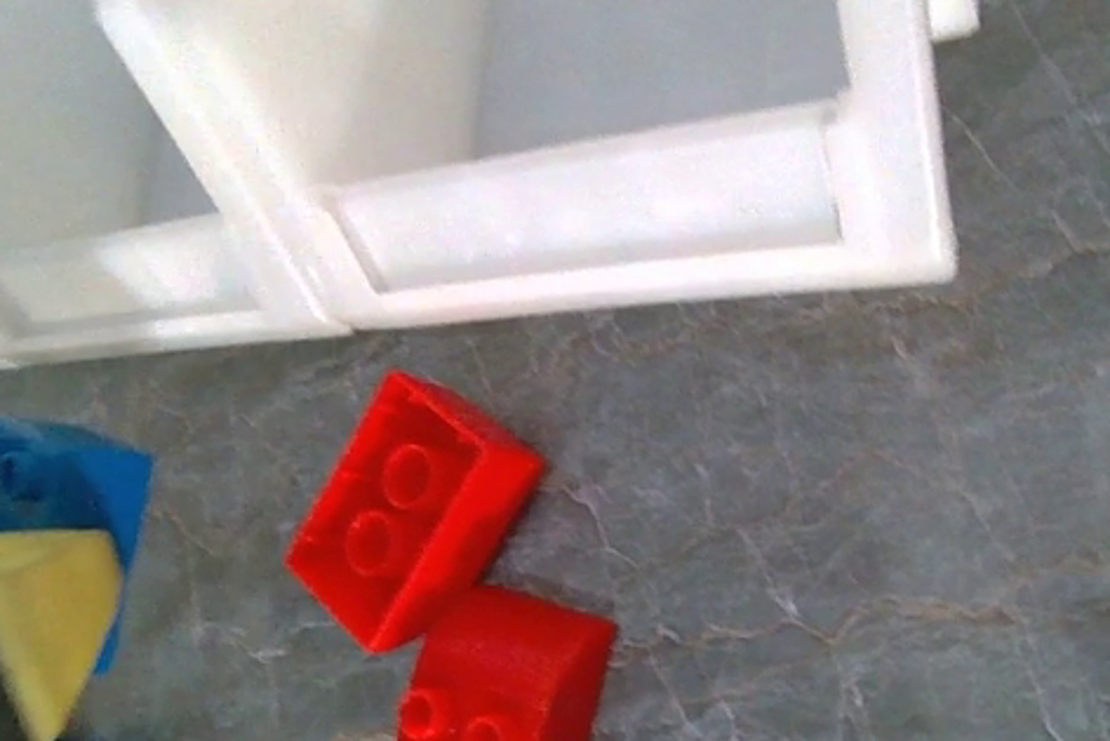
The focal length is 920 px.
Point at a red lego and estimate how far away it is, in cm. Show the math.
Location: (424, 495)
Edge pixels: (333, 476), (485, 566)
Size in pixels = √((485 − 333)² + (566 − 476)²) = 177 px
Physical size ≈ 3.6 cm
Depth = focal length × physical size / size in pixels = 920 × 3.6 / 177 = 18.7 cm
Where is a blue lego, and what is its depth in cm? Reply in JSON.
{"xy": [43, 476], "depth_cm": 18.2}
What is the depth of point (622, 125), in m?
0.193
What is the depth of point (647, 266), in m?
0.150
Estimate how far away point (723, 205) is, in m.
0.140
